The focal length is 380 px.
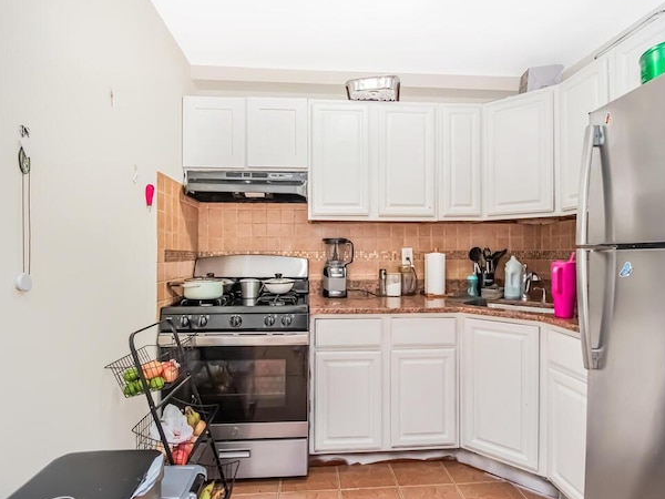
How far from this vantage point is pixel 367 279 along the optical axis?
2.79 m

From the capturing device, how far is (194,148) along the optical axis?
2.40 metres

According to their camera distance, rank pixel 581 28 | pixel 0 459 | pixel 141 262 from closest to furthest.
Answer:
pixel 0 459, pixel 141 262, pixel 581 28

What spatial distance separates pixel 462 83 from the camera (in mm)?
2710

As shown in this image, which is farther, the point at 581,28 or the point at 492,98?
the point at 492,98

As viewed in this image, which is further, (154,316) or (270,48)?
(270,48)

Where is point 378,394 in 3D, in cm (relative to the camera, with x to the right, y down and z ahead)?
(26, 82, 215)

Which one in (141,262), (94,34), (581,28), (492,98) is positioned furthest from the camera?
(492,98)

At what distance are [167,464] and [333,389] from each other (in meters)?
0.89

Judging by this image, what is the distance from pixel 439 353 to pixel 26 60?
2.15 meters

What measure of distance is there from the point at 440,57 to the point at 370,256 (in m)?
1.40

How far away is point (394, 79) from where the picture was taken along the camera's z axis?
2.45 metres

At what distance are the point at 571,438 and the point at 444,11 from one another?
2.16 metres

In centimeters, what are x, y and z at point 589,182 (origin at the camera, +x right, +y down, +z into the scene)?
(90, -23, 133)

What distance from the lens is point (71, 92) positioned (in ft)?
4.04

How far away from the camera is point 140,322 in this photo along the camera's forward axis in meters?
1.73

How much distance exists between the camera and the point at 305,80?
2.65m

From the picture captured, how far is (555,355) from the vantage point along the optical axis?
181 centimetres

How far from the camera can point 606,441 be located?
1.28 meters

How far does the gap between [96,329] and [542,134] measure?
2.46 m

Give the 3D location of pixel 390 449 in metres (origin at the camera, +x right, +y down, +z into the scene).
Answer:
(0.33, 1.15, 2.16)

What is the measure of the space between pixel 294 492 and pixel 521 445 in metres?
1.20

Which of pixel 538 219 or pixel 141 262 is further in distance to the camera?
pixel 538 219
